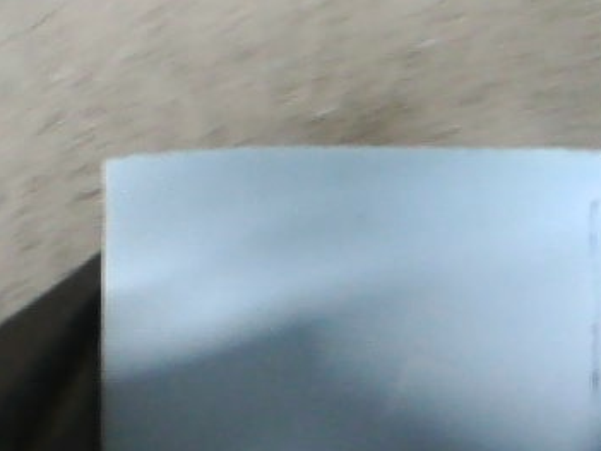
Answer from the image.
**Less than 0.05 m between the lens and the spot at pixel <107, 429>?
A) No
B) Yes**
A)

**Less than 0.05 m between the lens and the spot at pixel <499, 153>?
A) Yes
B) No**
B)

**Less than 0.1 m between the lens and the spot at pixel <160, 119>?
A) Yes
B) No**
B)

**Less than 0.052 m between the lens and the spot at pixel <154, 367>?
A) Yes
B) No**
B)

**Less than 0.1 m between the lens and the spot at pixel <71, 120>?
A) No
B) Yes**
A)

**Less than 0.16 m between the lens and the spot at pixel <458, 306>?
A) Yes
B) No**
A)

